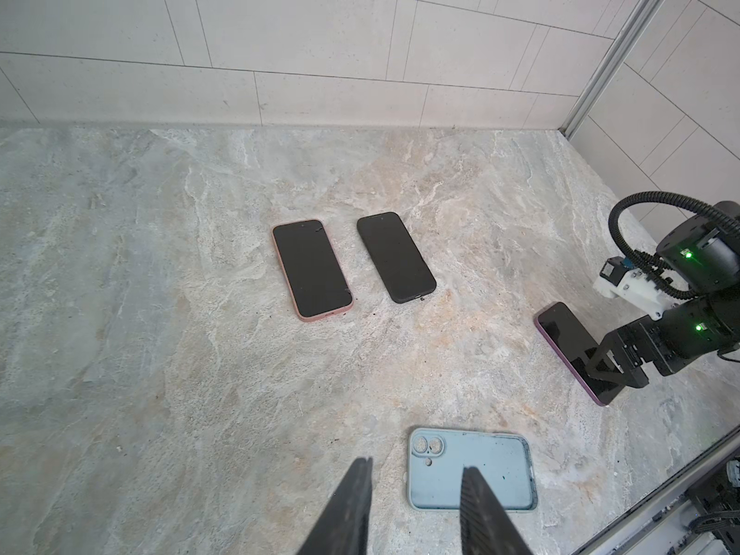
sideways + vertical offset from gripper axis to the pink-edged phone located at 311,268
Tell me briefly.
It's 13.5cm left and 6.9cm down.
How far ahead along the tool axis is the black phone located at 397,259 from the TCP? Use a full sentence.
The remaining forward travel before the fingers are even with the black phone located at 397,259 is 37.8cm.
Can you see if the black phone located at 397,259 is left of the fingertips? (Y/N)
Y
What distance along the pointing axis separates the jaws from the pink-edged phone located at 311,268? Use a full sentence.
The remaining forward travel before the fingers are even with the pink-edged phone located at 311,268 is 32.9cm.
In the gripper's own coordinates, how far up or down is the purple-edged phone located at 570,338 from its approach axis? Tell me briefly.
Shift 17.8cm down.
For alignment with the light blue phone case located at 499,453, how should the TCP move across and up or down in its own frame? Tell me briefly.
Shift 10.3cm right and 23.0cm down.
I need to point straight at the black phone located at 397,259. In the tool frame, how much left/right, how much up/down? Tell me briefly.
Move 2.0cm left and 7.5cm down.
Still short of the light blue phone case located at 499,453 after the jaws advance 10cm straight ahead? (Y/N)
Y
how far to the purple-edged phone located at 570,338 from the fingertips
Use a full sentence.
The straight-line distance between the gripper tips and the purple-edged phone located at 570,338 is 44.7cm.
